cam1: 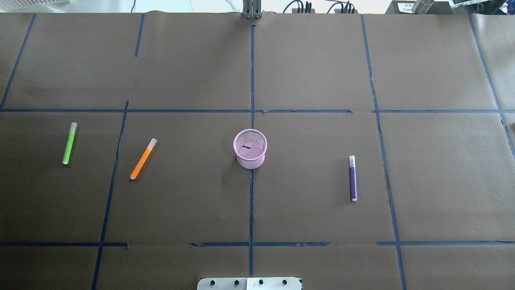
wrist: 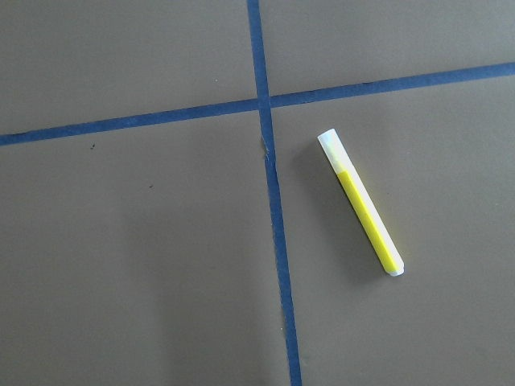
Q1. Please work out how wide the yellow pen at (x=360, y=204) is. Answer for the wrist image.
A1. I'd estimate 1.6 cm.

